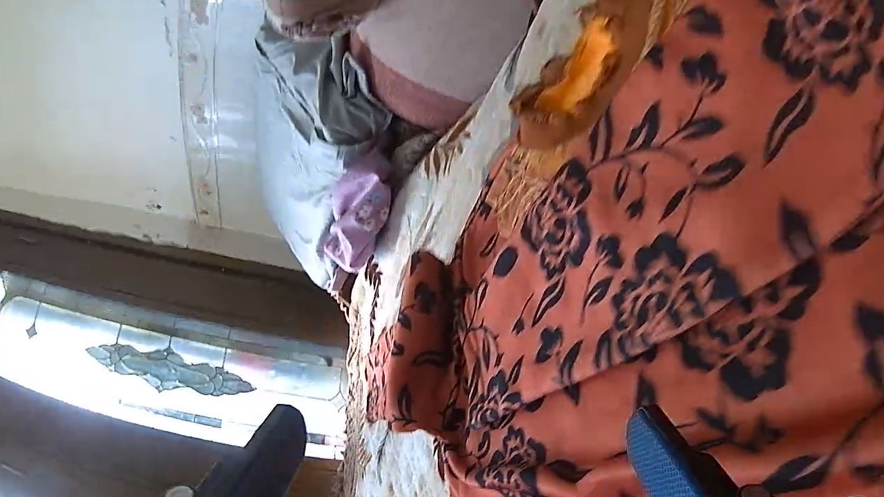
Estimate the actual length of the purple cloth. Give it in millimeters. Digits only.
195
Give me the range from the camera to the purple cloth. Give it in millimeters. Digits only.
631
